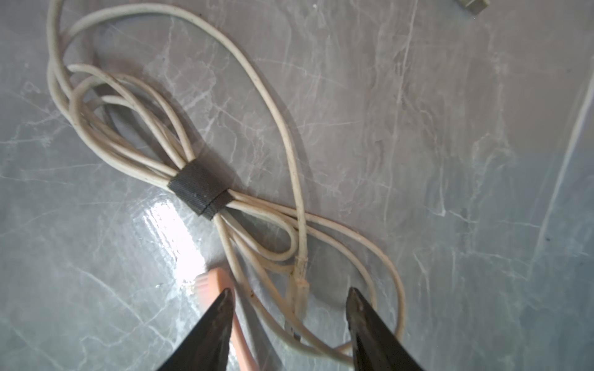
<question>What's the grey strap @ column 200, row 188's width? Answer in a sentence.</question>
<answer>For the grey strap @ column 200, row 188, the width is 1.0 inches.</answer>
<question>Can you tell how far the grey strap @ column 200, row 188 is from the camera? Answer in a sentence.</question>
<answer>The estimated depth of the grey strap @ column 200, row 188 from the camera is 4.0 inches.</answer>
